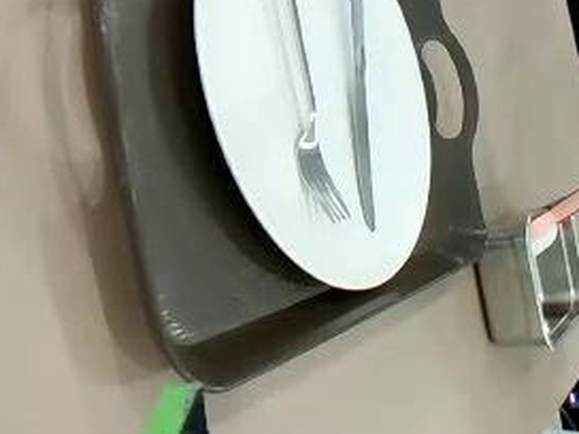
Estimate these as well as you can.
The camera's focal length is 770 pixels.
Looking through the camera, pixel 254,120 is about 40.0 centimeters away.
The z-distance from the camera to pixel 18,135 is 29.7 centimeters.
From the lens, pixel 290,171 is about 42.7 centimeters away.
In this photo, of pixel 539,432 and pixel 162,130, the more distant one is pixel 539,432.
